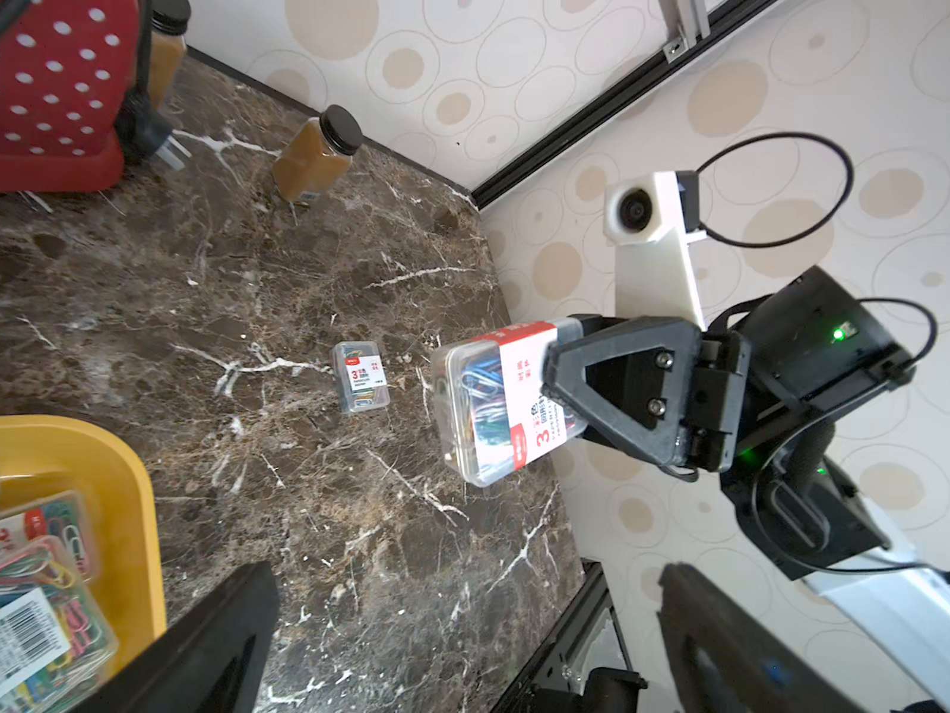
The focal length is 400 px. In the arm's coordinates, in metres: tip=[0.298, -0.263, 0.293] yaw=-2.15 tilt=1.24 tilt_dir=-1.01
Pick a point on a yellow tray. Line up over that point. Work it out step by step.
Yellow tray: pixel (53, 454)
Going straight down, the gripper lands at: (151, 607)
Gap right in the image ≈ -0.063 m
Gap up in the image ≈ 0.070 m
Image right, in the arm's axes = (cos(yaw), sin(yaw)) = (cos(-2.15), sin(-2.15)) = (-0.547, -0.837)
Image up, in the arm's axes = (-sin(yaw), cos(yaw)) = (0.837, -0.547)
Move = gap right × image right + gap up × image up = -0.063 × (-0.547, -0.837) + 0.070 × (0.837, -0.547) = (0.093, 0.014) m
Target = tip + move = (0.298, -0.263) + (0.093, 0.014) = (0.391, -0.249) m
Length of the move = √(0.093² + 0.014²) = 0.094 m
Lined up before moving (within 0.02 m)? 0.094 ≥ 0.02, so no
